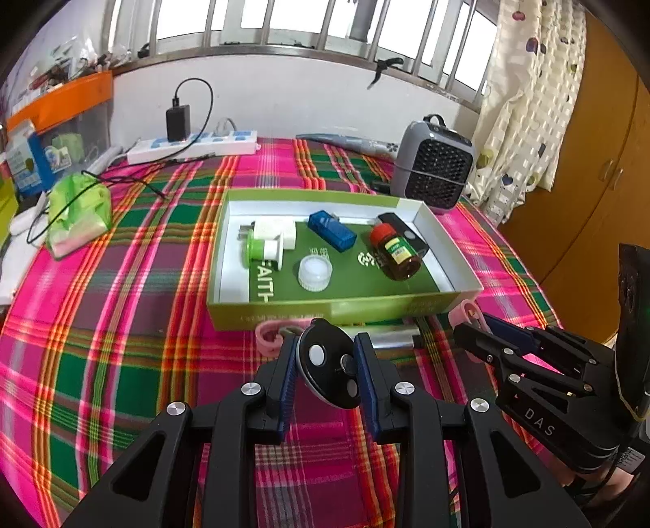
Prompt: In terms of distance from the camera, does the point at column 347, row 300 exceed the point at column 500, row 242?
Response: No.

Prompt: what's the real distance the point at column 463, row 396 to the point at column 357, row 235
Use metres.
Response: 0.196 m.

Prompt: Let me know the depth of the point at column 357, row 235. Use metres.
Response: 0.273 m.

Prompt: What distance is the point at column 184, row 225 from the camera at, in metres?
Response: 0.238 m.

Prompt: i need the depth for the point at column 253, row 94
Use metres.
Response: 0.466 m.

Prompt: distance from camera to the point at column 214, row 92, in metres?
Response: 0.433 m.

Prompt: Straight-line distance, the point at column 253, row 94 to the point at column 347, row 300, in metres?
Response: 0.571 m.

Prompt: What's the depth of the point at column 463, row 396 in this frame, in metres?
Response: 0.166 m.

